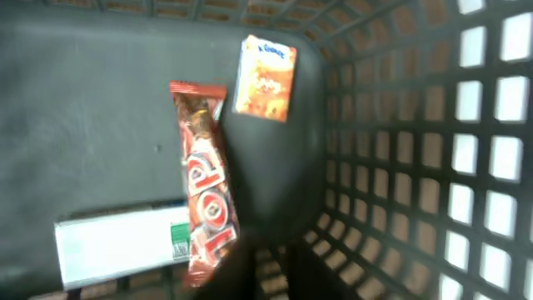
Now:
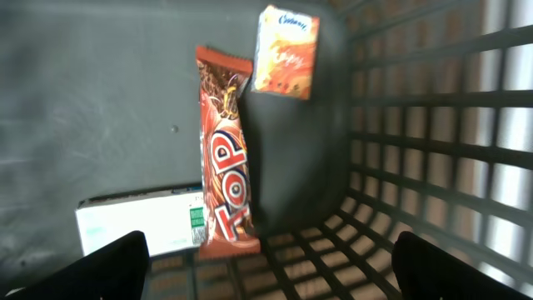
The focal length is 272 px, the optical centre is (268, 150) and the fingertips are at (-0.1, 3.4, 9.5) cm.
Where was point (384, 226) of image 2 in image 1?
[356, 241]
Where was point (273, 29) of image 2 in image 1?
[254, 56]
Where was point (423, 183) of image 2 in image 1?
[390, 201]
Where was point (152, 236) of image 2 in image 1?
[133, 253]
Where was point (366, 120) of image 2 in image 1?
[340, 142]
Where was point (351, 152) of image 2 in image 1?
[326, 172]
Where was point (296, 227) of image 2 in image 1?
[274, 243]
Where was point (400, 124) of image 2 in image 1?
[370, 147]
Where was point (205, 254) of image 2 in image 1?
[187, 281]
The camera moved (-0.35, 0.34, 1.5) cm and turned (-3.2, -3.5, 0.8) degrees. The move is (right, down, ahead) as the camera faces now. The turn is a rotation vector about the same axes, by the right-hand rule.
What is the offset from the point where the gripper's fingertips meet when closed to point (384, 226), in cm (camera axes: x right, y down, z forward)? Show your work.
Match in image 1: (356, 241)
Lens distortion: small
Corrected for the turn = (356, 241) rotated by (3.2, 3.5, -0.8) degrees = (374, 225)
Shift in x = 374 - 384 = -10 px
Pixels from centre = 374 - 268 = 106 px
Depth = (focal length · move right - pixels from centre · move ahead) / shift = (272 · (-0.35) - 106 · 1.5) / (-10) = (-95.2 - 159) / (-10) = -254.2 / (-10) = 25.4 cm
Right of the camera = (x - centre x) · depth / focal length = (384 - 268) · 25.4 / 272 = 10.8 cm
Down from the camera = (y - centre y) · depth / focal length = (226 - 150) · 25.4 / 272 = 7.1 cm
Offset = (right, down, depth) - fingertips = (10.8, 7.1, 25.4) - (-0.1, 3.4, 9.5) = (10.9, 3.7, 15.9) cm
Between the fingers? no
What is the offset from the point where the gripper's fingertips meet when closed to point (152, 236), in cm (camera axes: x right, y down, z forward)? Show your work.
Match in image 1: (133, 253)
Lens distortion: small
Corrected for the turn = (133, 253) rotated by (3.2, 3.5, -0.8) degrees = (157, 235)
Shift in x = 157 - 152 = 5 px, too small to triangulate
Depth by eye ≈ 23.8 cm
Right of the camera = (x - centre x) · depth / focal length = (152 - 268) · 23.8 / 272 = -10.2 cm
Down from the camera = (y - centre y) · depth / focal length = (236 - 150) · 23.8 / 272 = 7.5 cm
Offset = (right, down, depth) - fingertips = (-10.2, 7.5, 23.8) - (-0.1, 3.4, 9.5) = (-10.1, 4.1, 14.3) cm
Between the fingers? no
